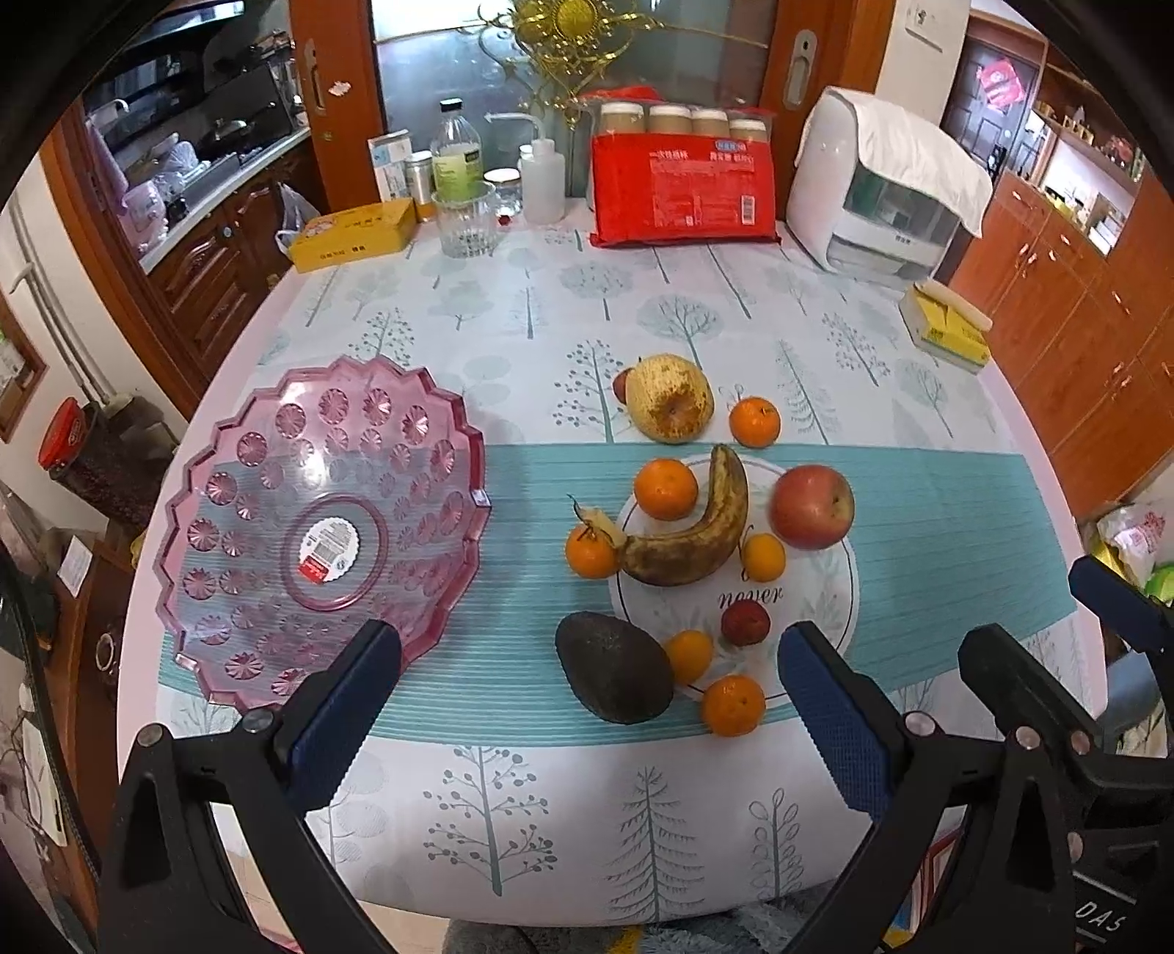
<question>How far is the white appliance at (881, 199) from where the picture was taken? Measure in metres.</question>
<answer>0.421 m</answer>
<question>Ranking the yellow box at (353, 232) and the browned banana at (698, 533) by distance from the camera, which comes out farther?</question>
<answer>the yellow box</answer>
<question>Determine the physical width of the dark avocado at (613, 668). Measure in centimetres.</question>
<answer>5.6 cm</answer>
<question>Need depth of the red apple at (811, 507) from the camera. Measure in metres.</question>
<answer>0.289 m</answer>
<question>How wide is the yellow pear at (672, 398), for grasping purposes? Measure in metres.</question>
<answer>0.066 m</answer>
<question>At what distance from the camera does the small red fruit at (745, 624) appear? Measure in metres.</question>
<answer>0.271 m</answer>
